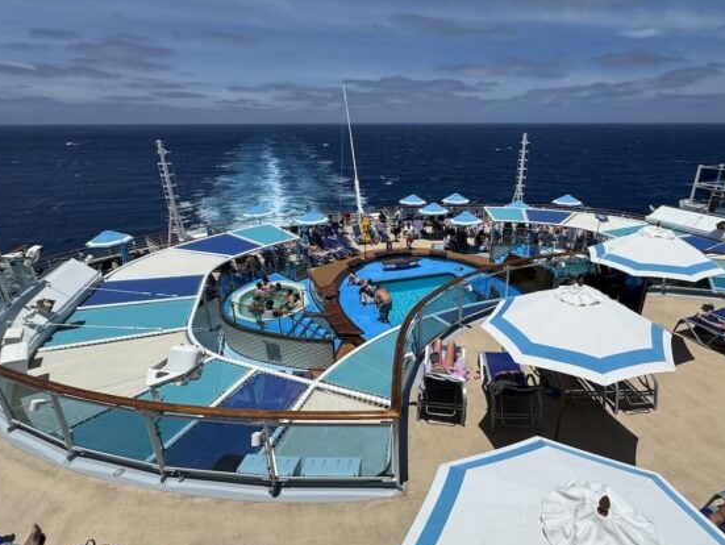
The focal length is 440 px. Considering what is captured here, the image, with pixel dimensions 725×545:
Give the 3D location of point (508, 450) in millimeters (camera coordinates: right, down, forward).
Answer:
(1325, 1605, 3787)

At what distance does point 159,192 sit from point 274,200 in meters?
34.3

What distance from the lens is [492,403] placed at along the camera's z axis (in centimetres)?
616

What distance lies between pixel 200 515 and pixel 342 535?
1663 mm

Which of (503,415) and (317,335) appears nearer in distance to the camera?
(503,415)

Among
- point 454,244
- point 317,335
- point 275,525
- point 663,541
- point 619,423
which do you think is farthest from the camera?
point 454,244

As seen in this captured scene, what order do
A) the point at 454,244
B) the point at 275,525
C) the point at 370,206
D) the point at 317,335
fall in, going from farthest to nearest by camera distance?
the point at 370,206 > the point at 454,244 > the point at 317,335 > the point at 275,525

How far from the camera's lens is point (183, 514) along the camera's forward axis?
515cm

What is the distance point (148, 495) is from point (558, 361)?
5146mm

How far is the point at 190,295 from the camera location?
13.0m

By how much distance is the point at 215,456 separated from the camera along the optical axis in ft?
17.7

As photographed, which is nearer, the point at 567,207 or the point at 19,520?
the point at 19,520

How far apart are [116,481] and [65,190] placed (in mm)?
94560

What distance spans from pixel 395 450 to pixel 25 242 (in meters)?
62.4

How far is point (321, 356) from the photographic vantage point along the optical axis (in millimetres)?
13372

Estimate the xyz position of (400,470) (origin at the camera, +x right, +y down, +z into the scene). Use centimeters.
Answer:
(50, 247, 536)

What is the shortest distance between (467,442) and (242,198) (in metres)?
57.4

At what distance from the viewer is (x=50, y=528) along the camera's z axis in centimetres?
520

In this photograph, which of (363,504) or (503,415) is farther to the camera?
(503,415)

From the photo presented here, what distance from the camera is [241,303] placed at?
17615mm

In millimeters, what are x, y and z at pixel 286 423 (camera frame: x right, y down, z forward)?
(-831, 1694, 4963)

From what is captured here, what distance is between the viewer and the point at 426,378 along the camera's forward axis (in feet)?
20.8

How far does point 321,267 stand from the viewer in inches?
792
